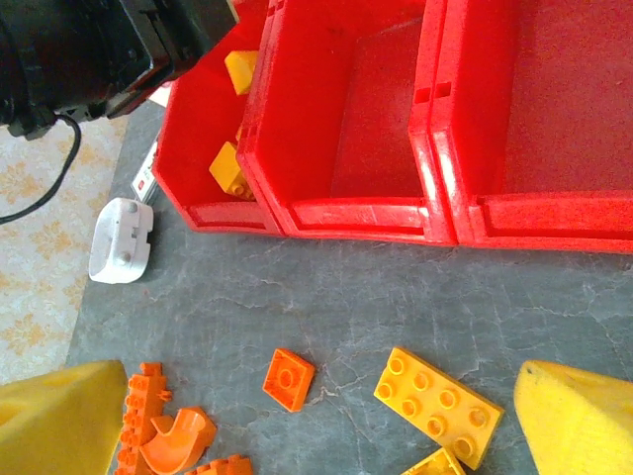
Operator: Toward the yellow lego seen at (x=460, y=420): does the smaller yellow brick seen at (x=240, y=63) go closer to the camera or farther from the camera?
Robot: closer
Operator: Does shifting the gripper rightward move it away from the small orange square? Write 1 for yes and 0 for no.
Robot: 1
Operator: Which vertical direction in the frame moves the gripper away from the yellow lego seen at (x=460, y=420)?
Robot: up
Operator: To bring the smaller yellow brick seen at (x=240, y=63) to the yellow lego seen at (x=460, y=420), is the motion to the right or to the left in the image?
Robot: right
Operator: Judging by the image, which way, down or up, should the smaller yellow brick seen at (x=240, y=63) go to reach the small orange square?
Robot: down
